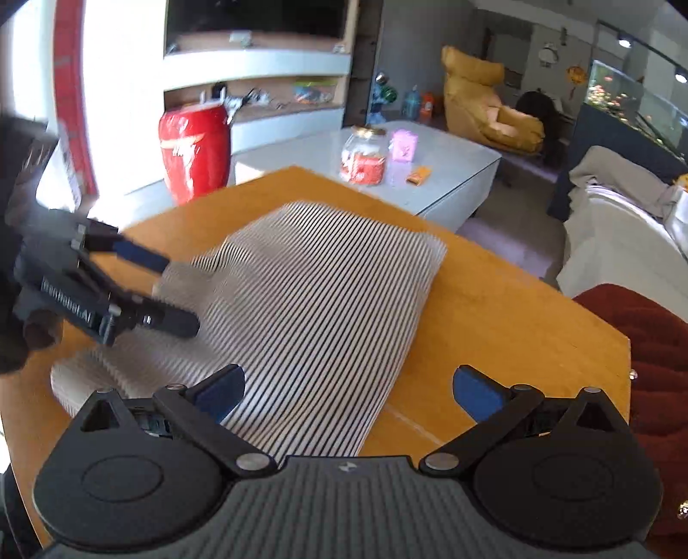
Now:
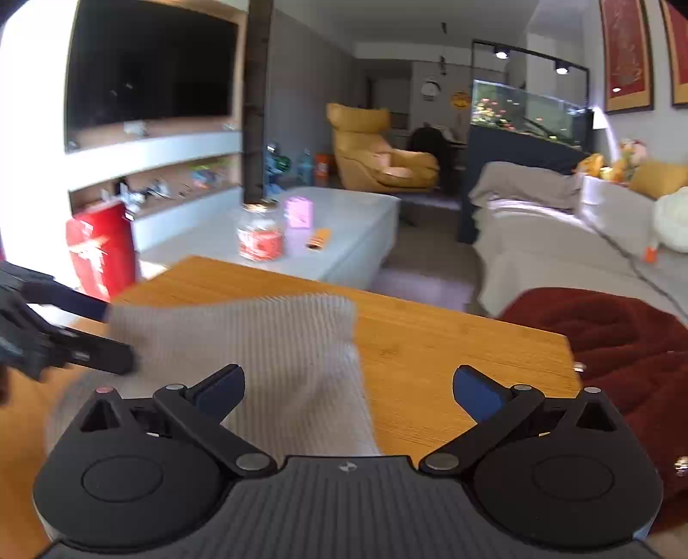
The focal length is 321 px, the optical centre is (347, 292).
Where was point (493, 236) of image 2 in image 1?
[584, 220]
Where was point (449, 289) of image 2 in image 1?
[531, 257]
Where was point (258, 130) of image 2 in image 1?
[369, 58]
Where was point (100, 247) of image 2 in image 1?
[193, 146]
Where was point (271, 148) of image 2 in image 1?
[379, 78]
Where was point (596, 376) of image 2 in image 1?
[643, 389]
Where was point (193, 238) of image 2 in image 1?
[291, 149]
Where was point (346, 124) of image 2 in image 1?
[460, 71]
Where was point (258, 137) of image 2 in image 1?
[367, 64]
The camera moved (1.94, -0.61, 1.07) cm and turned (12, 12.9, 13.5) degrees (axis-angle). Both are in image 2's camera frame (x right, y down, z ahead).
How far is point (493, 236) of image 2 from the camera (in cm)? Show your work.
In image 1: (584, 220)
Lens distortion: too large to triangulate
Depth by eye ≈ 117.7 cm
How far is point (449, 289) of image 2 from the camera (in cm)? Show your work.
In image 1: (531, 257)
Lens distortion: too large to triangulate
Depth by eye ≈ 155.7 cm
